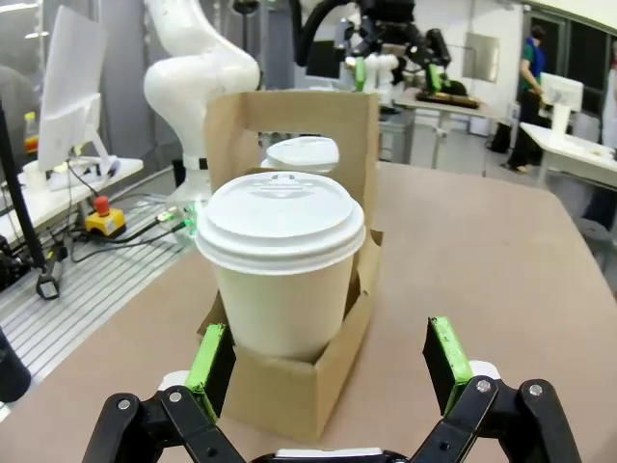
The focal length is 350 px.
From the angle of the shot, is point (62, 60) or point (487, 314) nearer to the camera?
point (487, 314)

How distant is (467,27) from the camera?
15.872ft

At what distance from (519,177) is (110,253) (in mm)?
4093

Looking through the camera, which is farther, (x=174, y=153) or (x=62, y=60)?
(x=174, y=153)

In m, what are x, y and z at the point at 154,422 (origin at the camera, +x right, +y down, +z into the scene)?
(-0.044, 0.052, 0.085)

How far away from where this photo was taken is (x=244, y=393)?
0.23 meters

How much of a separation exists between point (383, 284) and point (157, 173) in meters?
3.42

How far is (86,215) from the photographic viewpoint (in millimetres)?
792

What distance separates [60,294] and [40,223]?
0.21 metres

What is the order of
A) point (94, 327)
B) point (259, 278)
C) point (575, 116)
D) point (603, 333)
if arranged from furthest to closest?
point (575, 116), point (94, 327), point (603, 333), point (259, 278)

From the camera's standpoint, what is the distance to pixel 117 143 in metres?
3.06

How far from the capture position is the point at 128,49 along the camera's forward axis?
2834mm

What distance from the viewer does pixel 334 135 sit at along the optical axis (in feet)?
0.66

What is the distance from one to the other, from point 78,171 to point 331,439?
3.432 ft

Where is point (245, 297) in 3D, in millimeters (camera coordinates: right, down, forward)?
(-32, 28, 172)

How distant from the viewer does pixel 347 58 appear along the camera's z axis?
1.254 feet

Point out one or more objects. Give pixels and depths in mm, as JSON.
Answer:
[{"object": "upright handle panel", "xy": [288, 121], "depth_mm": 207}, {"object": "white lid", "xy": [281, 264], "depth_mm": 154}, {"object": "small brown cardboard carrier", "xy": [288, 387], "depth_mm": 203}]

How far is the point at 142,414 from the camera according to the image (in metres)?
0.09
